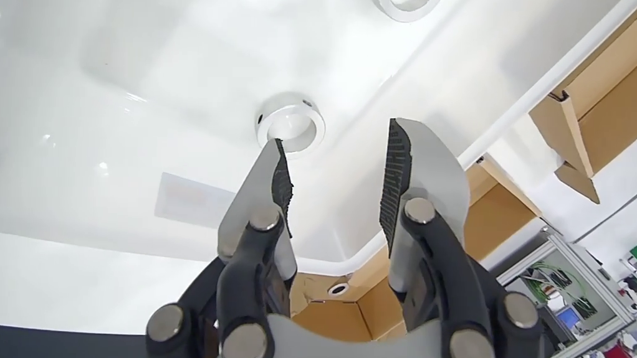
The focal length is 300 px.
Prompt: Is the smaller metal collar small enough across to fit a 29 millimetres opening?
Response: No

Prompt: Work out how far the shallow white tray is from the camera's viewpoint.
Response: 186 millimetres

